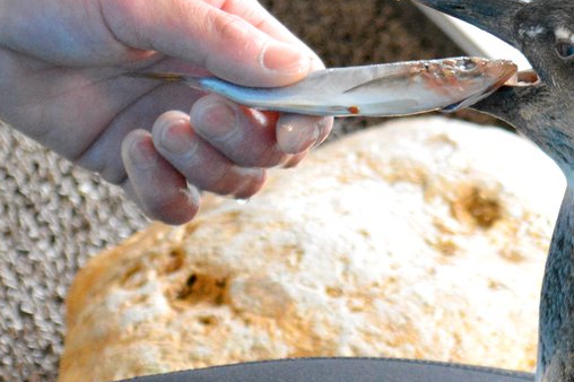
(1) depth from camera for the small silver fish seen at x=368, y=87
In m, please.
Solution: 0.708
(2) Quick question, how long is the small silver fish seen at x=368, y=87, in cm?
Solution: 13.8
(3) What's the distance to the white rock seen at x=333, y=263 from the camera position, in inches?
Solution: 37.3
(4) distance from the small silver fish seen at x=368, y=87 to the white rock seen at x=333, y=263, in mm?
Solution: 251
